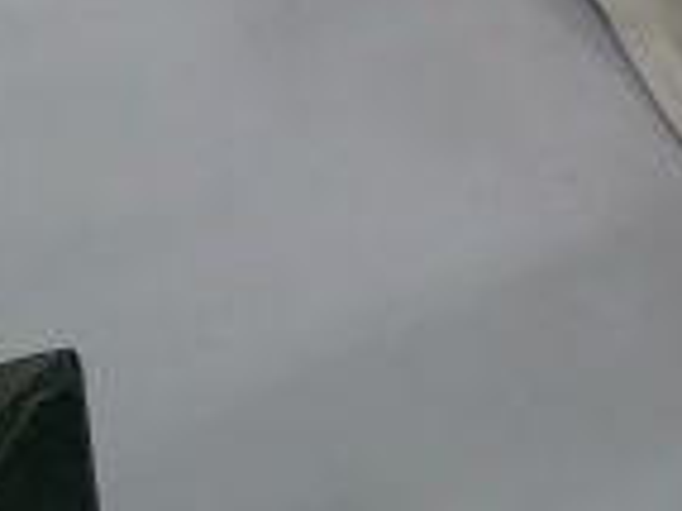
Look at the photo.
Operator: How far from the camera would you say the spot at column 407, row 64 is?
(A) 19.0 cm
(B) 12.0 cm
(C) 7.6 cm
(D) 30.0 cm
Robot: A
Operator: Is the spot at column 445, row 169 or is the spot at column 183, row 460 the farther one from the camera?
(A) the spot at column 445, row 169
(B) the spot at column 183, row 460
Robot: A
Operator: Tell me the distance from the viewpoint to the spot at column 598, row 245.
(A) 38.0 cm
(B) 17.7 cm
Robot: B
